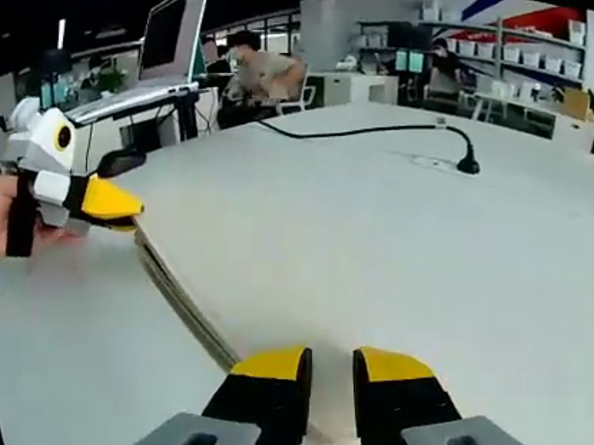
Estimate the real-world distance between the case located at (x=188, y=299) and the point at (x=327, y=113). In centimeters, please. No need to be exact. 75
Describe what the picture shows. A gripper with yellow-tipped fingers is over a pale tabletop with a black cable and a laptop on a stand, while another yellow-tipped gripper is at the left and people sit in an office behind.
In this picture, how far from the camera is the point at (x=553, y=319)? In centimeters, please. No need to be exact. 15
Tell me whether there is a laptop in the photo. Yes, there is.
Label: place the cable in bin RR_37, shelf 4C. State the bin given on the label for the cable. RR_37
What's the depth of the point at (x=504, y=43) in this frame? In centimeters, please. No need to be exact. 312
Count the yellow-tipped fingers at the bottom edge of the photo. There are two yellow-tipped fingers at the bottom edge.
